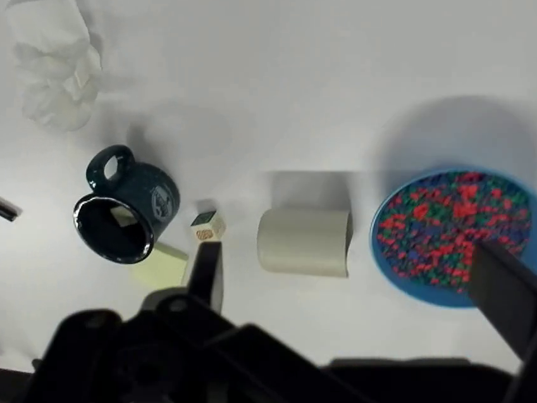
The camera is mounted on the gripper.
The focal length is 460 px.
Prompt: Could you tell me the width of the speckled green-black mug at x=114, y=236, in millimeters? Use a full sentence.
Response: Side to side, the width of the speckled green-black mug at x=114, y=236 is about 101 mm.

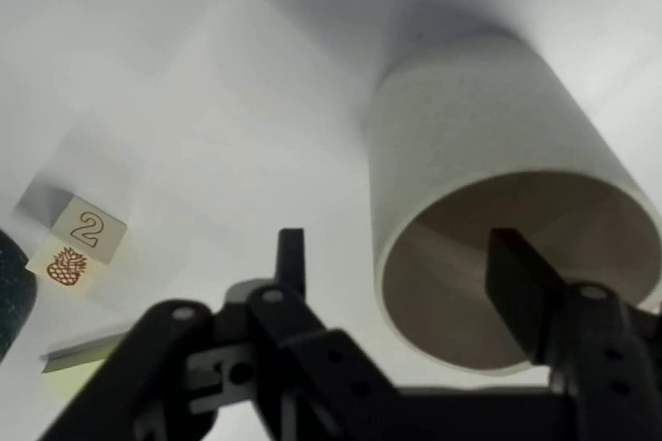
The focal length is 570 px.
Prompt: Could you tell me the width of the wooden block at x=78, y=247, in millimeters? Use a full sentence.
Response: Side to side, the width of the wooden block at x=78, y=247 is about 29 mm.

